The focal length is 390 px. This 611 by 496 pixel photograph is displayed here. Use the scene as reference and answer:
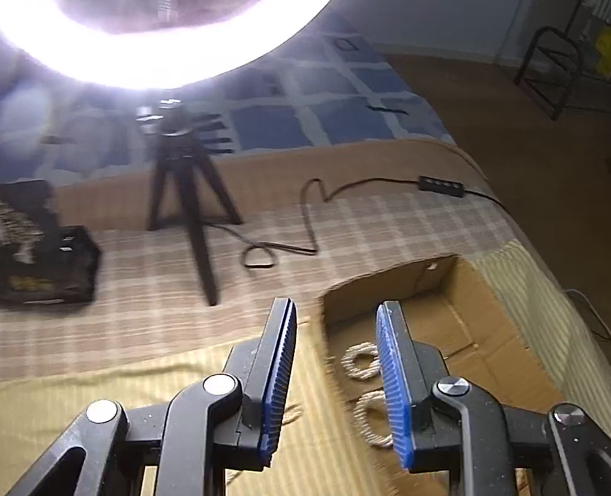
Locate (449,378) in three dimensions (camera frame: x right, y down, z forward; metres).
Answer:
(0.033, 0.031, 0.082)

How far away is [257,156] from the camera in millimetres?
534

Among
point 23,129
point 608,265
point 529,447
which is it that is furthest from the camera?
point 608,265

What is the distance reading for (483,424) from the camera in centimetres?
6.6

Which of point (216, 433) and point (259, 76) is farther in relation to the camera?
point (259, 76)

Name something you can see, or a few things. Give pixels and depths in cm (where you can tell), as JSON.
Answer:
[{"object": "pearl necklace", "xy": [363, 374]}, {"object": "cardboard box", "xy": [485, 313], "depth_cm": 35.9}]

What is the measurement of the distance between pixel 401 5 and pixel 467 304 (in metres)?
1.61

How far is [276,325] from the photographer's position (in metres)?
0.10

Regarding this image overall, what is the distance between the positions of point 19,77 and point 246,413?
0.98 m

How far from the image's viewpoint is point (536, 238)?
991 millimetres

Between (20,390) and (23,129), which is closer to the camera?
(20,390)

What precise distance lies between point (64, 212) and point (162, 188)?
0.17m

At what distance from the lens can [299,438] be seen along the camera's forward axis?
311 millimetres

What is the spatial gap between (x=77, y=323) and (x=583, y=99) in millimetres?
2494

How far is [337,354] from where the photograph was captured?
0.36m

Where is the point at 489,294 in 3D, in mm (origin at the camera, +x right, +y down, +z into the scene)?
(179, 48, 350)

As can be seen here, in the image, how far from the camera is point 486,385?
34.9 centimetres

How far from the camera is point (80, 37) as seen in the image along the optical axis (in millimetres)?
196
